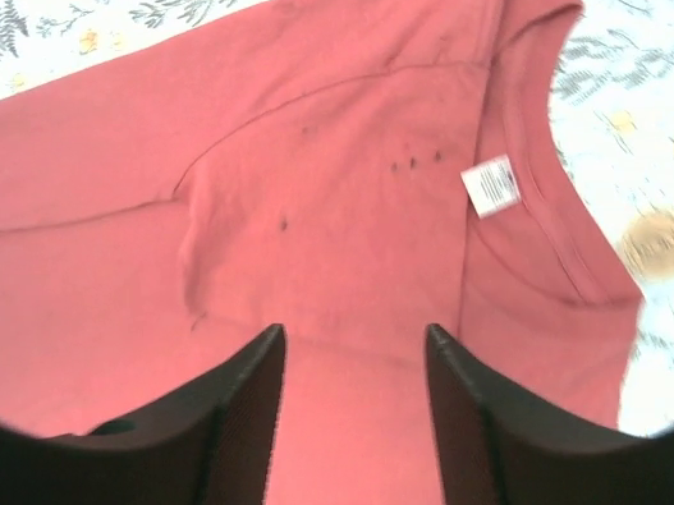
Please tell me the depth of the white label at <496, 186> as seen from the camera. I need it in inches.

Its depth is about 11.5 inches.

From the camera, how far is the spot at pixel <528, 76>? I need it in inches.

The depth is 11.2 inches.

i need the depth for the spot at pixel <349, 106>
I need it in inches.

Roughly 12.6 inches.

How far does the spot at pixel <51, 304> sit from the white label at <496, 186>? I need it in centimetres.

34.3 centimetres

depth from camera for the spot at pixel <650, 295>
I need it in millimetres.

266 millimetres from the camera.

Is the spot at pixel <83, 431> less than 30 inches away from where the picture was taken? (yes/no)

yes

